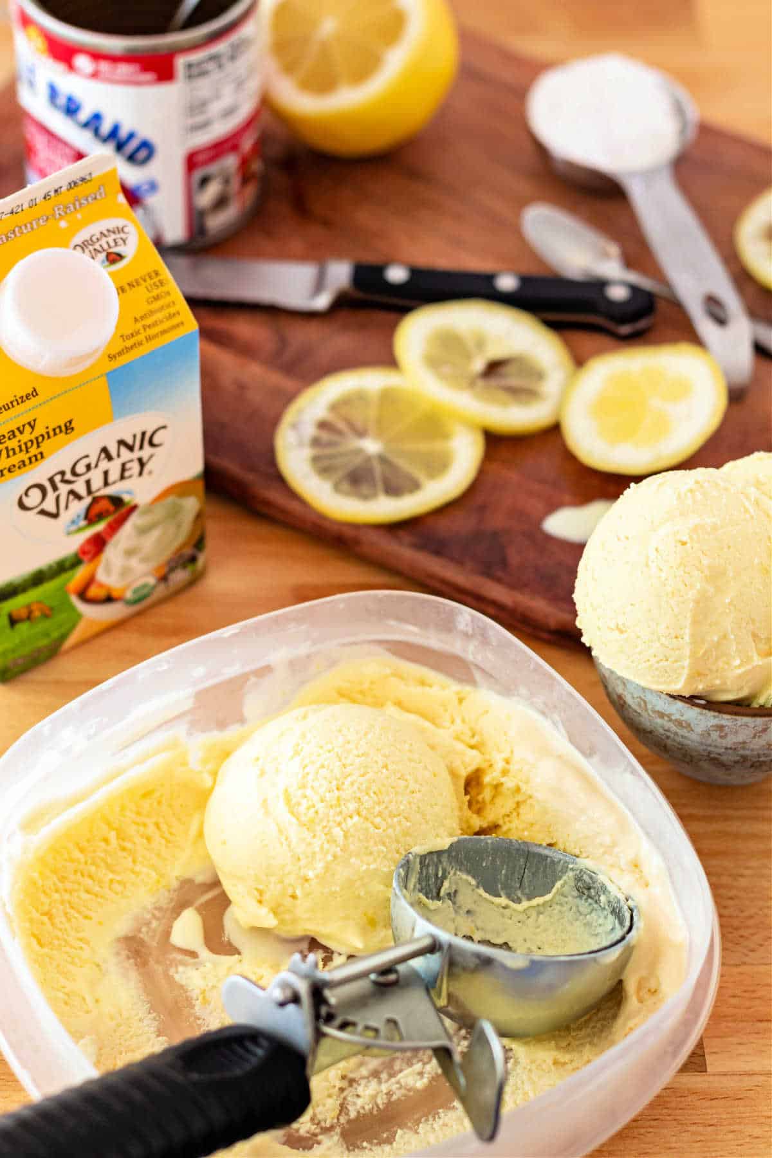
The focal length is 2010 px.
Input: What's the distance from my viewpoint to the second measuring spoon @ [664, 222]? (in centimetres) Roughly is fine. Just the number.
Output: 61
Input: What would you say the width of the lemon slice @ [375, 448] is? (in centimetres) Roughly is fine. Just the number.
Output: 6
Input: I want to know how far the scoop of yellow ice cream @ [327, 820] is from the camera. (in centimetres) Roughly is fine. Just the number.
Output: 47
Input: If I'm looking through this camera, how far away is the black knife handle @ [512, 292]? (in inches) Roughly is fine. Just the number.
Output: 23
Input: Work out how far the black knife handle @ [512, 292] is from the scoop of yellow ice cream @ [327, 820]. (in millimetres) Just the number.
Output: 191
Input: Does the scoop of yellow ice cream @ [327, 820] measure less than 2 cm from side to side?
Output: no
